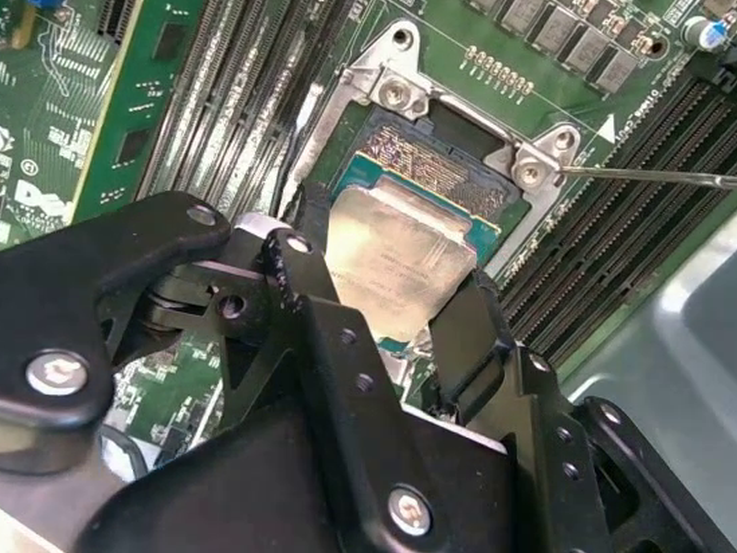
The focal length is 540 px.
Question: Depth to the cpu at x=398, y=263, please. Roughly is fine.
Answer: approximately 6 in

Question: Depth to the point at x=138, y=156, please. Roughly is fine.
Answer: approximately 6 in

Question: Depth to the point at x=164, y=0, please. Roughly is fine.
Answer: approximately 5 in

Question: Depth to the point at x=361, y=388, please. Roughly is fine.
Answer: approximately 3 in

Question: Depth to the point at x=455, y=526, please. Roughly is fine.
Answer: approximately 3 in

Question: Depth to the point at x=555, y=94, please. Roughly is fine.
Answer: approximately 6 in

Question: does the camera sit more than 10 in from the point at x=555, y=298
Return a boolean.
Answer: false

